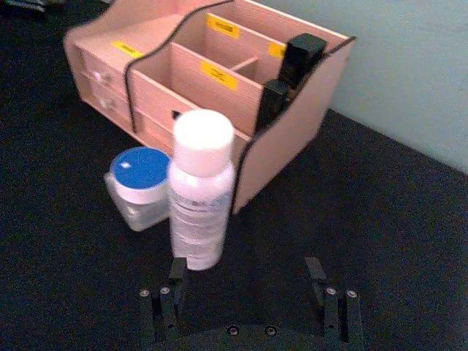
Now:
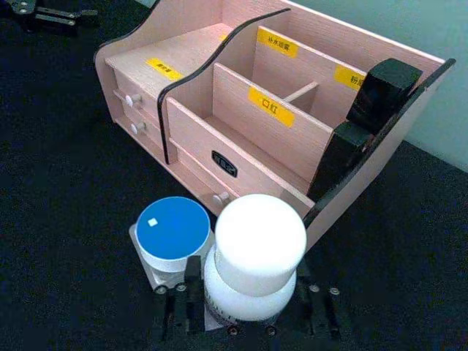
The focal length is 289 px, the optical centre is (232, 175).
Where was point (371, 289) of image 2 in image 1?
[305, 218]
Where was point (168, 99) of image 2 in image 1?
[133, 71]
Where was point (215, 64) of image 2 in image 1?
[172, 43]
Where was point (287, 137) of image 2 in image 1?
[233, 99]
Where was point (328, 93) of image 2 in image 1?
[266, 65]
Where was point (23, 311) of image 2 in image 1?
[14, 248]
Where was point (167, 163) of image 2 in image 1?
[135, 132]
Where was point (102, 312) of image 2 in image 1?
[85, 245]
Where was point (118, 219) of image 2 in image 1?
[93, 177]
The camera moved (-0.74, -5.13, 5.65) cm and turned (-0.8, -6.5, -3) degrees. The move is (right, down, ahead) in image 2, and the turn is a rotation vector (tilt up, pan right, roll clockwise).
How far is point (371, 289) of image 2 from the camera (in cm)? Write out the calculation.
Same point in image 1: (305, 218)
Lens distortion: small
Corrected for the turn = (305, 218) rotated by (0.8, 6.5, 3) degrees = (338, 220)
Disparity in y = 220 - 289 = -69 px
Pixels from centre = 220 - 175 = 45 px
Depth = (focal length * move down - pixels from centre * move ahead) / disparity = (289 * (-5.13) - 45 * 5.65) / (-69) = (-1482.57 - 254.25) / (-69) = -1736.82 / (-69) = 25.2 cm
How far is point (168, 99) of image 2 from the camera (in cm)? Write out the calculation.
Same point in image 1: (133, 71)
Lens distortion: small
Corrected for the turn = (133, 71) rotated by (0.8, 6.5, 3) degrees = (173, 66)
Disparity in y = 66 - 99 = -33 px
Pixels from centre = 66 - 175 = -109 px
Depth = (focal length * move down - pixels from centre * move ahead) / disparity = (289 * (-5.13) - (-109) * 5.65) / (-33) = (-1482.57 - (-615.85)) / (-33) = -866.72 / (-33) = 26.3 cm
